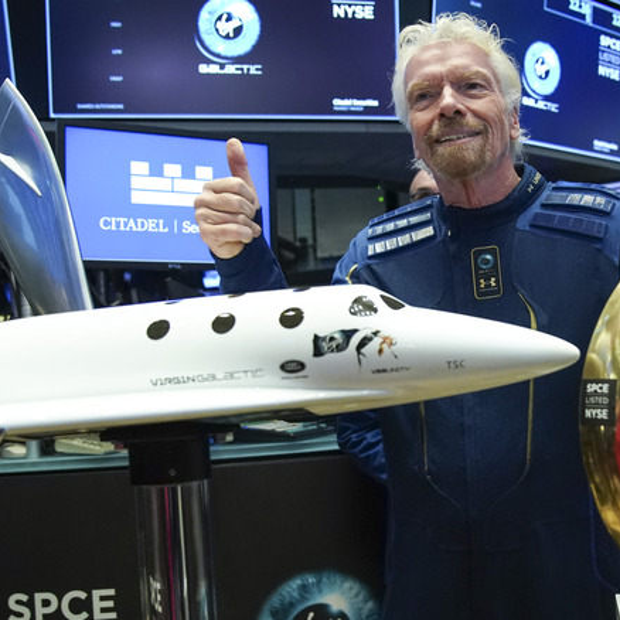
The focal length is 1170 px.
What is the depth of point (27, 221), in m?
1.75
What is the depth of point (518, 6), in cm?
381.5
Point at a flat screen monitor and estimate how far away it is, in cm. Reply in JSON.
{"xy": [146, 194], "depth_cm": 298.0}
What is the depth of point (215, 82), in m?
3.37
